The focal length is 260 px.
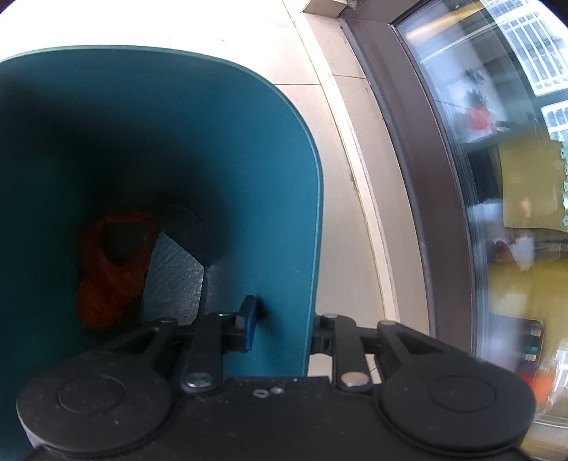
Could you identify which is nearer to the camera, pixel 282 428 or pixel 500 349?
pixel 282 428

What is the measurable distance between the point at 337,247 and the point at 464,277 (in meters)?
0.246

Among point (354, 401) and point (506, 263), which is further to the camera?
point (506, 263)

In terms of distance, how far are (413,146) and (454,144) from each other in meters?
0.072

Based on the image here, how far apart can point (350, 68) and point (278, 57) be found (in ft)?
0.454

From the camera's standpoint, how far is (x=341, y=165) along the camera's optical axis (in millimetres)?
447

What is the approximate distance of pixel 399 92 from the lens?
0.376 m

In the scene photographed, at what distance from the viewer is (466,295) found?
0.422 m

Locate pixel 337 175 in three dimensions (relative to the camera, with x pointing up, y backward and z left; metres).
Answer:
(0.124, -0.445, -0.088)

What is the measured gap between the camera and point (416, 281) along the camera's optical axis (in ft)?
1.626

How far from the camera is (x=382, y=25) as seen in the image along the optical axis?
1.090ft

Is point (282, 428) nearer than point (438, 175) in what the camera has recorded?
Yes

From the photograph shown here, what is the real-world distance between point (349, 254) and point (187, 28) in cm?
49.7

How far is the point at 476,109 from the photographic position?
0.300 meters

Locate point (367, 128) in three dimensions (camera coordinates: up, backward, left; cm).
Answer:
(21.3, -43.8, -14.7)

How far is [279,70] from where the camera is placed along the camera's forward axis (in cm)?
40.6

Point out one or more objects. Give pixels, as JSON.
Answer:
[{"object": "teal bin", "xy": [291, 199]}, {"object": "red plastic bag", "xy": [113, 269]}]

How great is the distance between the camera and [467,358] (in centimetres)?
6.0
